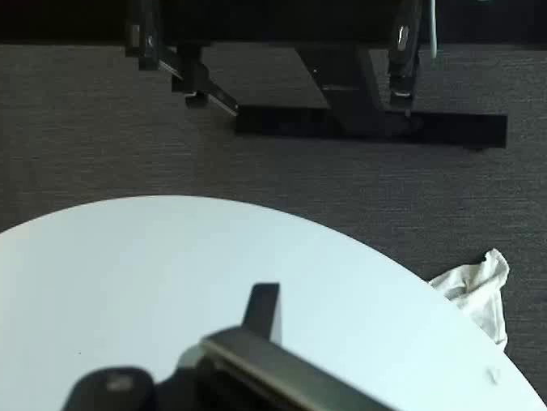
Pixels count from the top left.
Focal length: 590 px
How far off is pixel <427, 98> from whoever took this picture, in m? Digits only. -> 1.46
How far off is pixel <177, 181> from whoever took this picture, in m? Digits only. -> 1.60
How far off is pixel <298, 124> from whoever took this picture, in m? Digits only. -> 1.52
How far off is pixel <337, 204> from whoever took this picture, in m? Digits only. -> 1.51
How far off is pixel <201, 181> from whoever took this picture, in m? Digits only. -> 1.59
